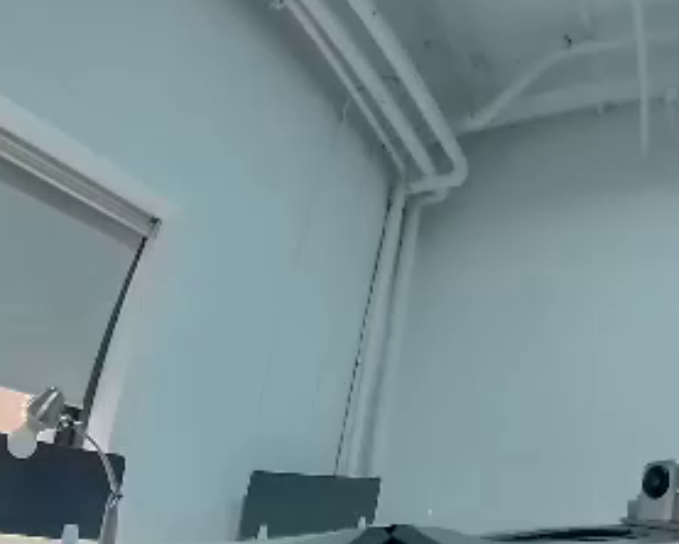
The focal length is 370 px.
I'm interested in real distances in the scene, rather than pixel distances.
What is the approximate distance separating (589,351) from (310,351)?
1307 millimetres

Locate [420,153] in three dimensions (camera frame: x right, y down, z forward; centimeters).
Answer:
(45.4, -70.5, 213.4)

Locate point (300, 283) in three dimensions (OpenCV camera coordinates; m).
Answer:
(-0.174, 0.046, 1.655)

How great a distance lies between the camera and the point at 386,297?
2061 millimetres

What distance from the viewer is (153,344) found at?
1.10 metres

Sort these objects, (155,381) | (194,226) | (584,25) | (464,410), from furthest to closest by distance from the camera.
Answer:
(584,25), (464,410), (194,226), (155,381)

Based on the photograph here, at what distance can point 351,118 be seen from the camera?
2113 mm

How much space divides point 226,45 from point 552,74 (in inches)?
76.82

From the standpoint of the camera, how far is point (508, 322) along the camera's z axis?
1.75m

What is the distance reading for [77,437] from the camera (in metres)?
1.04

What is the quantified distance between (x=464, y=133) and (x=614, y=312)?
152.4cm

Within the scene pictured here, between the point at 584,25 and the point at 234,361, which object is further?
the point at 584,25

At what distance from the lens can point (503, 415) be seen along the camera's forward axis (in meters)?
1.53

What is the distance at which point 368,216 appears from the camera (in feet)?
7.09

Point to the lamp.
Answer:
(47, 410)

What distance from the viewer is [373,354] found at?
1.90m

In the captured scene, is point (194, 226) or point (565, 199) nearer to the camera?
point (194, 226)

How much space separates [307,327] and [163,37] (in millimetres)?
1273
